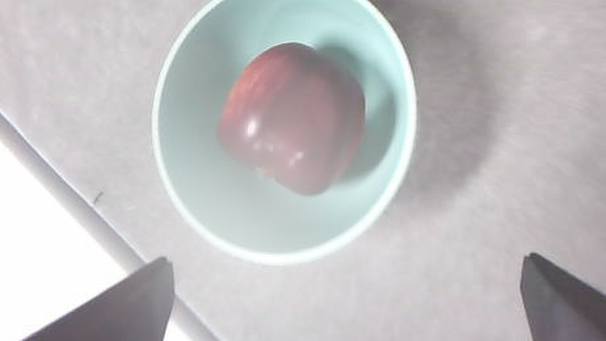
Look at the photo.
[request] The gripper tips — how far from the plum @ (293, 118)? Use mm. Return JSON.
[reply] {"result_mm": 133}
